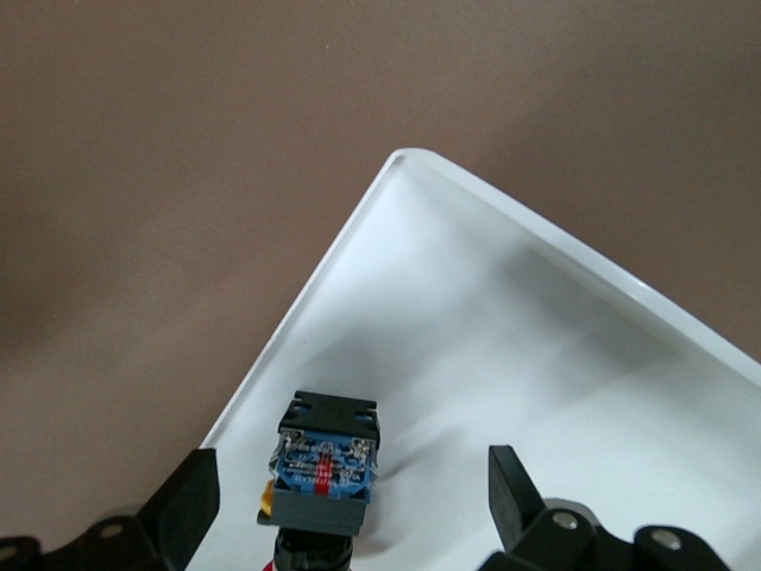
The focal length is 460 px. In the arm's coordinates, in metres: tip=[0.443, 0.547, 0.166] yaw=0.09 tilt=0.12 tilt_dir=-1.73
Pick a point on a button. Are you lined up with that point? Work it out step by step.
Button: pixel (322, 466)
Where the gripper would land: (353, 454)
Error right in the image ≈ -0.010 m
Error up in the image ≈ -0.001 m
Image right, in the arm's axes = (cos(yaw), sin(yaw)) = (cos(0.09), sin(0.09)) = (0.996, 0.090)
Image up, in the arm's axes = (-sin(yaw), cos(yaw)) = (-0.090, 0.996)
Move = error right * image right + error up * image up = -0.010 * (0.996, 0.090) + (-0.001) * (-0.090, 0.996) = (-0.010, -0.002) m
New position = tip + move = (0.443, 0.547) + (-0.010, -0.002) = (0.433, 0.545) m
Length of the move = sqrt((-0.010)^2 + (-0.002)^2) = 0.010 m
Lined up (within 0.02 m)? 0.010 < 0.02, so yes
